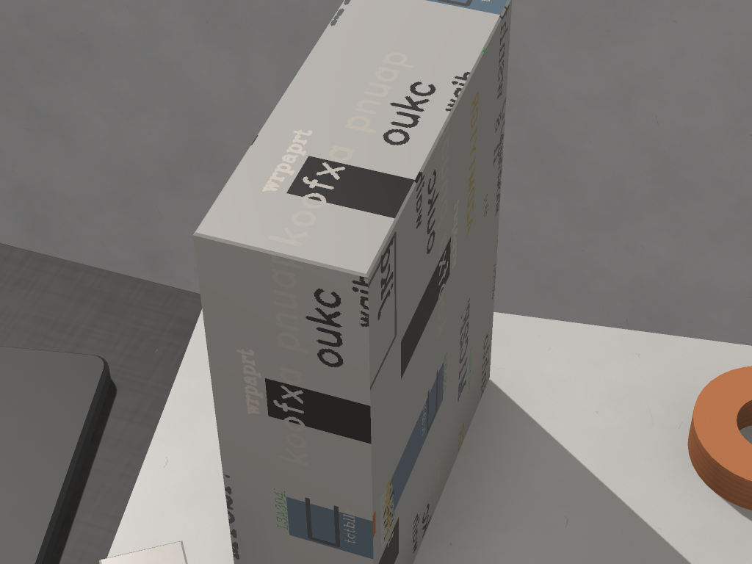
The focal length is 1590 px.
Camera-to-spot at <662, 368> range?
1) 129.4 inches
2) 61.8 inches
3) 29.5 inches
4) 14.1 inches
3)

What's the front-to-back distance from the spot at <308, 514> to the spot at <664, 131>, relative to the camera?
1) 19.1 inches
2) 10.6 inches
1)

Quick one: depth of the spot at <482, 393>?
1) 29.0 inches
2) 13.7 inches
1)

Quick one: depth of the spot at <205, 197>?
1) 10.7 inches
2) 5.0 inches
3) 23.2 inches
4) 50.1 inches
4)

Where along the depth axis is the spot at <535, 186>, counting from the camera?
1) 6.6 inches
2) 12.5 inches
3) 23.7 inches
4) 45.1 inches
4)

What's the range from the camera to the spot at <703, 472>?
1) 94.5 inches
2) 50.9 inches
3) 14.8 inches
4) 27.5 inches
4)

